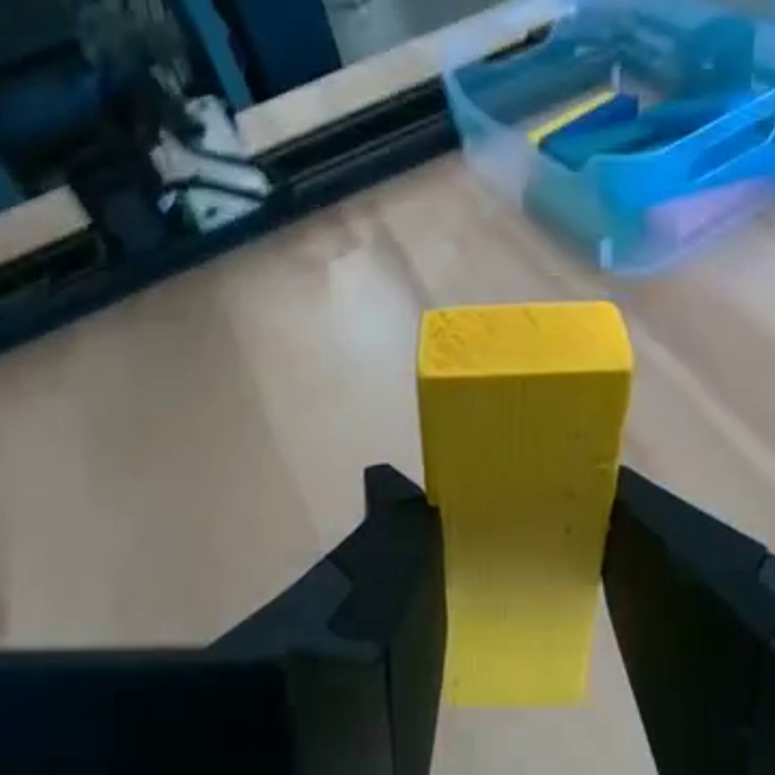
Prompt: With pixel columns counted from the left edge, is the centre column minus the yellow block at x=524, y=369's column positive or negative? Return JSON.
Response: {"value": "negative"}

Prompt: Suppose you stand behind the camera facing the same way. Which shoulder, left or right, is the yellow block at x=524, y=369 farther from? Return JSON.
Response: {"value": "left"}

